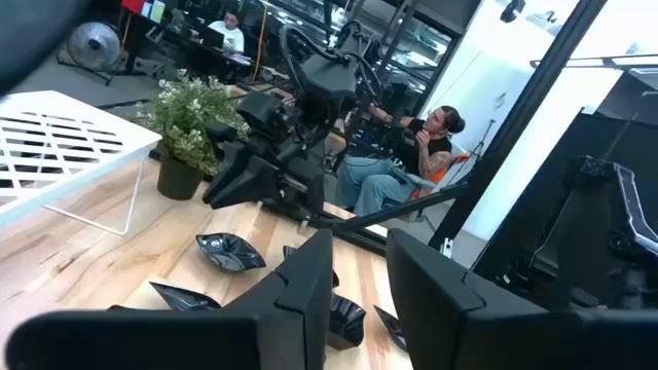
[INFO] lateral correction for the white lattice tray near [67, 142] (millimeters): left by 282
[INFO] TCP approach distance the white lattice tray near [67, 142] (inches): 9.3
